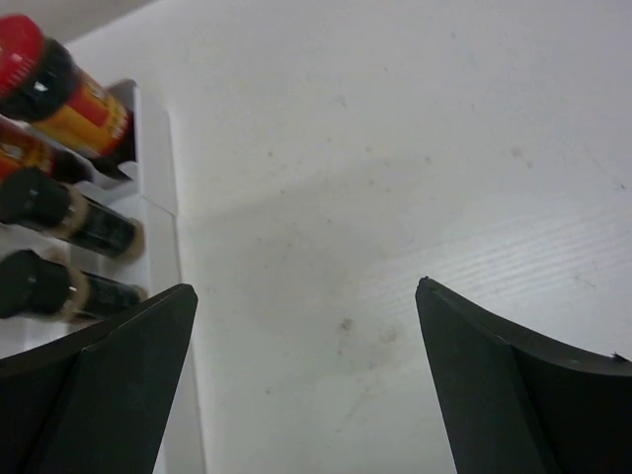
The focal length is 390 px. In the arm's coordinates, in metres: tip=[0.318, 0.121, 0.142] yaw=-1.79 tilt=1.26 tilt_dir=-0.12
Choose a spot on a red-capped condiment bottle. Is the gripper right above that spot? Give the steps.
Red-capped condiment bottle: at (46, 93)
Going straight down, the gripper lands at: (368, 334)
Gap right in the picture ≈ -0.192 m
Gap up in the picture ≈ 0.159 m
Picture right, in the arm's axes = (cos(yaw), sin(yaw)) = (cos(-1.79), sin(-1.79)) = (-0.217, -0.976)
Picture up, in the arm's axes = (-sin(yaw), cos(yaw)) = (0.976, -0.217)
Move = gap right × picture right + gap up × picture up = -0.192 × (-0.217, -0.976) + 0.159 × (0.976, -0.217) = (0.197, 0.153) m
New position = tip + move = (0.318, 0.121) + (0.197, 0.153) = (0.515, 0.274) m
Distance to move = √(0.197² + 0.153²) = 0.249 m
Lined up (within 0.02 m)? 0.249 ≥ 0.02, so no
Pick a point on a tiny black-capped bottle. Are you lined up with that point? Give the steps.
Tiny black-capped bottle: at (36, 202)
Going straight down, the gripper lands at: (368, 334)
Gap right in the picture ≈ -0.186 m
Gap up in the picture ≈ 0.076 m
Picture right, in the arm's axes = (cos(yaw), sin(yaw)) = (cos(-1.79), sin(-1.79)) = (-0.217, -0.976)
Picture up, in the arm's axes = (-sin(yaw), cos(yaw)) = (0.976, -0.217)
Move = gap right × picture right + gap up × picture up = -0.186 × (-0.217, -0.976) + 0.076 × (0.976, -0.217) = (0.115, 0.165) m
New position = tip + move = (0.318, 0.121) + (0.115, 0.165) = (0.433, 0.286) m
Distance to move = √(0.115² + 0.165²) = 0.201 m
Lined up (within 0.02 m)? 0.201 ≥ 0.02, so no
